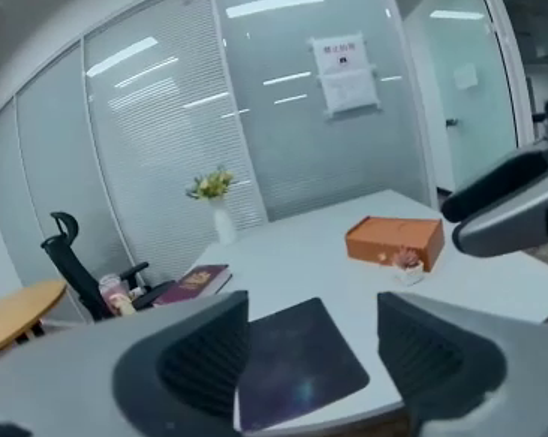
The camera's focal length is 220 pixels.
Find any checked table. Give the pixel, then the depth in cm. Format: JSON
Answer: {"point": null, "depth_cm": null}
Which is further into the scene, the notice sheet at 346,75 or the spot at pixel 295,240? Format: JSON
Answer: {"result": "notice sheet at 346,75"}
